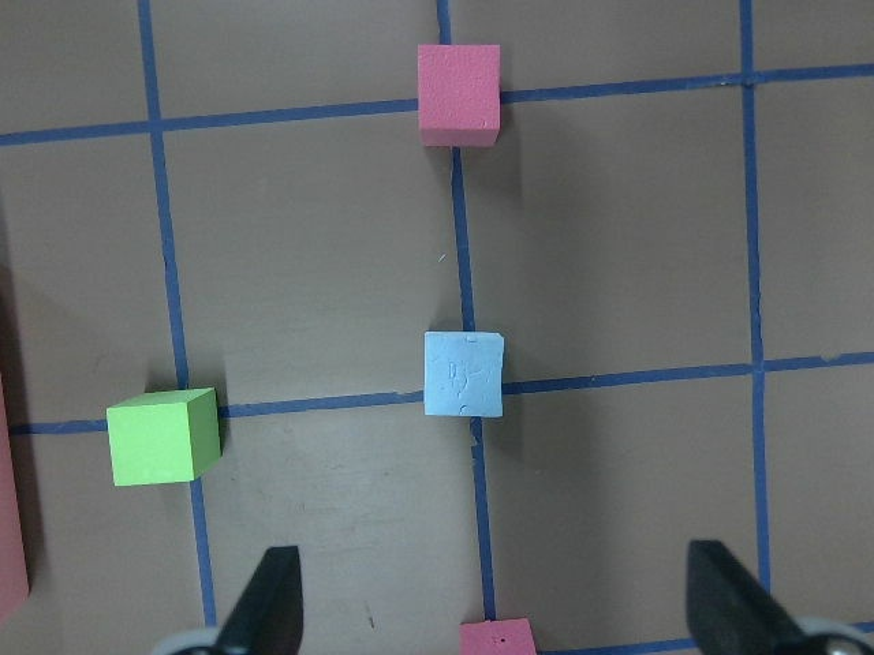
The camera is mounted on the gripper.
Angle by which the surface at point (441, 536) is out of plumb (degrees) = 90
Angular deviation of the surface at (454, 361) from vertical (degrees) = 78
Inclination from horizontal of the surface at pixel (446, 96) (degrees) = 12
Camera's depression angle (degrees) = 82
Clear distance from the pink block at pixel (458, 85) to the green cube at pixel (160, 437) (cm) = 26
